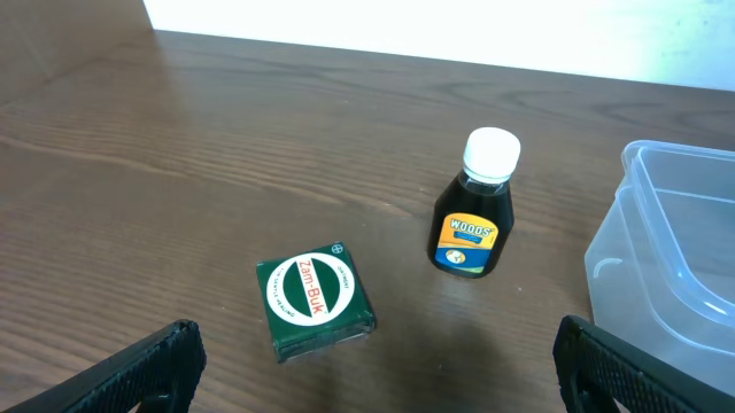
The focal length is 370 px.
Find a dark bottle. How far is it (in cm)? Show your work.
Position in the image: (473, 208)
Opposite edges: (444, 190), (512, 213)
Apparent size = sqrt((512 - 444)^2 + (213 - 190)^2) = 72 px
Actual size ≈ 4.6 cm
Depth = focal length * actual size / apparent size = 370 * 4.6 / 72 = 23.6 cm
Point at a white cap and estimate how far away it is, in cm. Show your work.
Position in the image: (494, 145)
Opposite edges: (492, 127), (492, 182)
Apparent size = 182 - 127 = 55 px
Actual size ≈ 3.3 cm
Depth = focal length * actual size / apparent size = 370 * 3.3 / 55 = 22.2 cm
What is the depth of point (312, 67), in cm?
54.7
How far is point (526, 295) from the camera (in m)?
0.270
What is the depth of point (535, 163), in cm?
38.6
